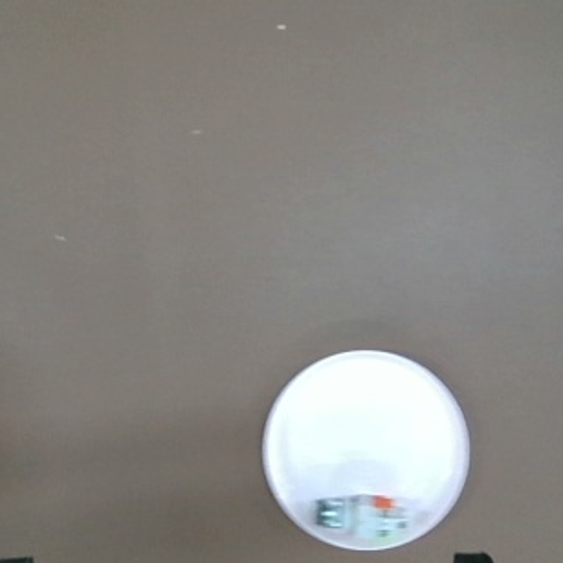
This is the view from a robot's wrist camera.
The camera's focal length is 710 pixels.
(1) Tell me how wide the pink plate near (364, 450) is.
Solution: Roughly 19 cm.
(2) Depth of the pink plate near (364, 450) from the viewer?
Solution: It's about 67 cm away.
